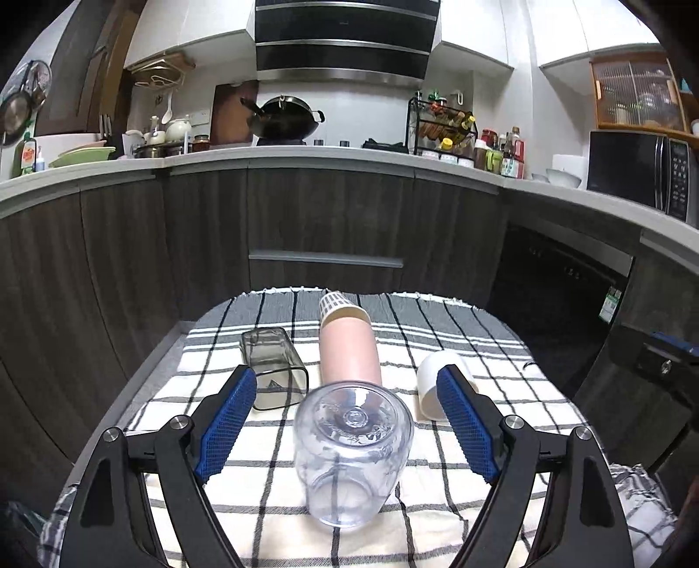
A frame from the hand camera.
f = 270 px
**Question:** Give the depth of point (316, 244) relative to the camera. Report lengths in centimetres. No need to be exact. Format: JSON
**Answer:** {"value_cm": 97}

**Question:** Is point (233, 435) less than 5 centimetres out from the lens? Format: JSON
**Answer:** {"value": false}

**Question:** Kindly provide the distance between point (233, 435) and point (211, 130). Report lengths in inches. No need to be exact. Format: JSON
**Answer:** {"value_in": 65}

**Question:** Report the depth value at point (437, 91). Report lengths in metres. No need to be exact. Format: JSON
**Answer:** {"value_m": 1.11}

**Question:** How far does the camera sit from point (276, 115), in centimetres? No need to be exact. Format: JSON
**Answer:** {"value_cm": 87}

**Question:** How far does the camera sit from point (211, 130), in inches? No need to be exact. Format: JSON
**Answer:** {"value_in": 46}

